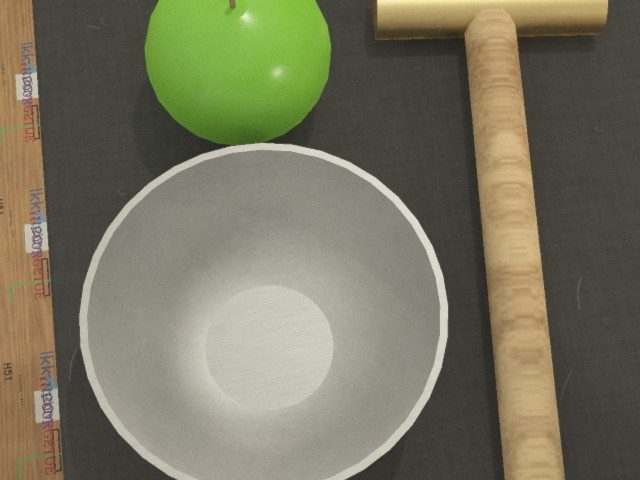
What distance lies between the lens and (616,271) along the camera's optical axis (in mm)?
487

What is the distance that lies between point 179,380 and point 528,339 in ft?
0.49

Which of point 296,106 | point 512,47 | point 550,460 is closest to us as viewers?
point 550,460

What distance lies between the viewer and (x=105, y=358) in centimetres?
42.6

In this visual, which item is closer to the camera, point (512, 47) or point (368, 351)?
point (368, 351)

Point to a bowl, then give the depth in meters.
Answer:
[263, 317], 0.474 meters

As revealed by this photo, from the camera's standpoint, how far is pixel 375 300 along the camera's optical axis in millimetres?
465

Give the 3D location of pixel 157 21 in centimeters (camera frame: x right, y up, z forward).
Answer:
(-7.0, 9.4, 45.7)

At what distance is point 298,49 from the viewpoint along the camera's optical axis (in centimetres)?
45.0

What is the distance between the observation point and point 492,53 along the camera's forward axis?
0.50 m

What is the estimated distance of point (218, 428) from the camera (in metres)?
0.45

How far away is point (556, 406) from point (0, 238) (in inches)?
39.57

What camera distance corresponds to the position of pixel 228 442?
0.45 metres

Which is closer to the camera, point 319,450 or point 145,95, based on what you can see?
point 319,450

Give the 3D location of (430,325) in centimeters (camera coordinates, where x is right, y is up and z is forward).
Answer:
(4.5, -3.5, 42.9)

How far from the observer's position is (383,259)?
1.502 ft

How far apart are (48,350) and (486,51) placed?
89.9 centimetres

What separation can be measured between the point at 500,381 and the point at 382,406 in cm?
5.3
